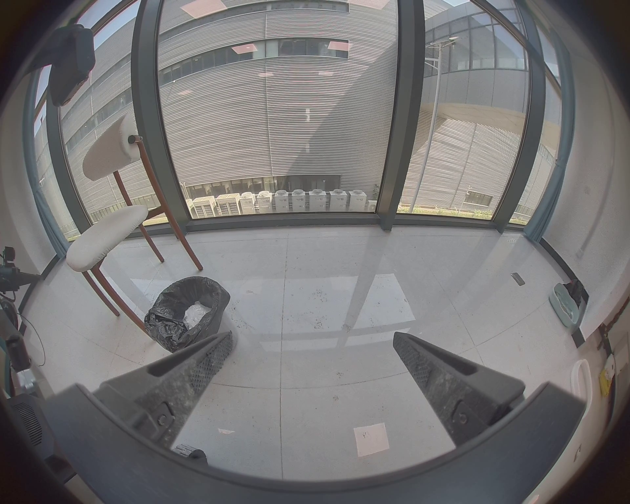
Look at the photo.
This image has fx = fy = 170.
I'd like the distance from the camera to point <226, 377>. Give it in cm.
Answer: roughly 45.6 cm
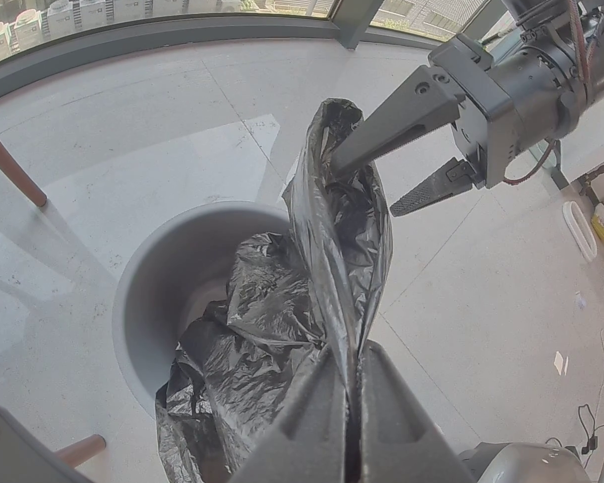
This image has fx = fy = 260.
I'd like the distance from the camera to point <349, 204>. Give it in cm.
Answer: roughly 10.8 cm
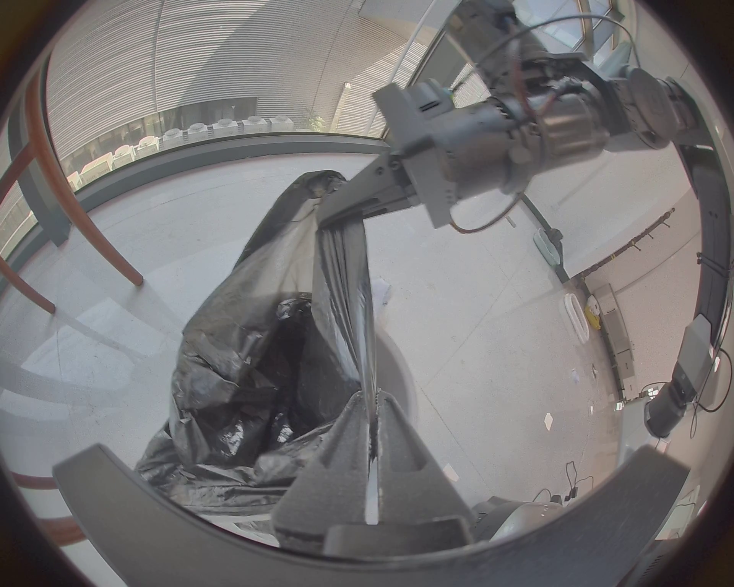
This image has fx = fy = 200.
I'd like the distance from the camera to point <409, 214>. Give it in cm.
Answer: roughly 80.8 cm
